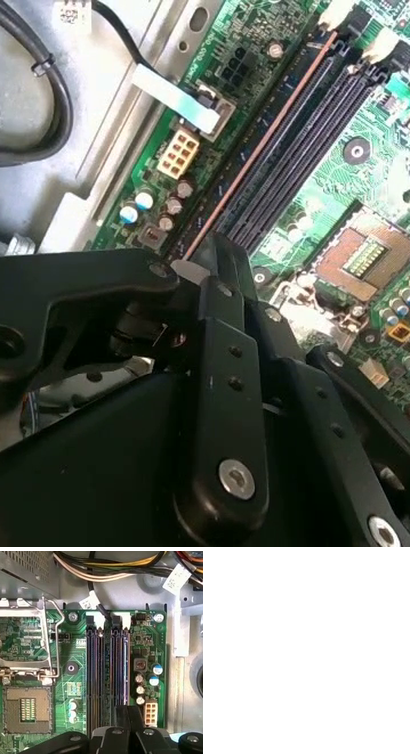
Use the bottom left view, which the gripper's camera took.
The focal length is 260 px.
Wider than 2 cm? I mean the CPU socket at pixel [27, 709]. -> yes
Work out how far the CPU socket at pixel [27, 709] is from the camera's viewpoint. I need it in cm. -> 22.2 cm
